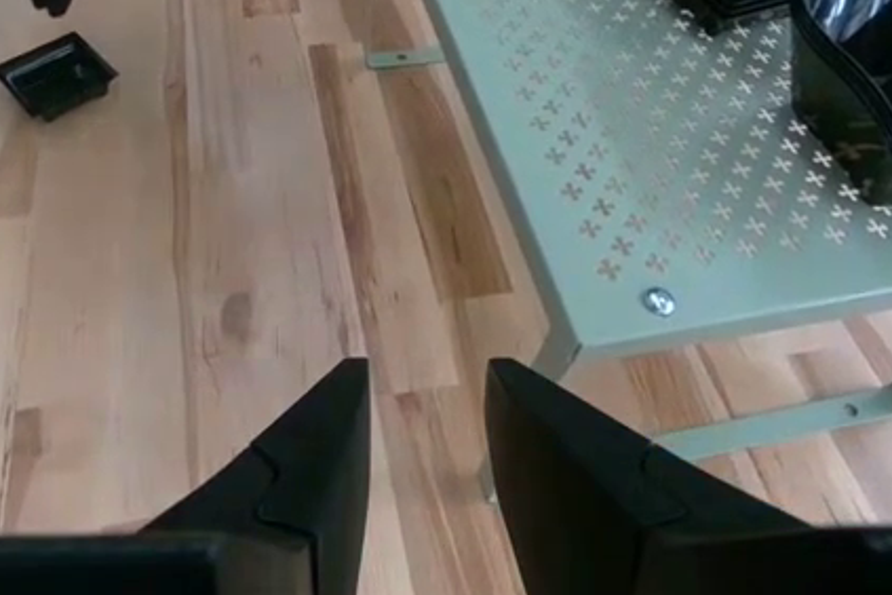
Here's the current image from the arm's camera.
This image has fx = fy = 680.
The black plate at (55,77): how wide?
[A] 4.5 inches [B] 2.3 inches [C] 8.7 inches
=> B
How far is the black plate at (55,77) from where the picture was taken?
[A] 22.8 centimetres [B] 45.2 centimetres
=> B
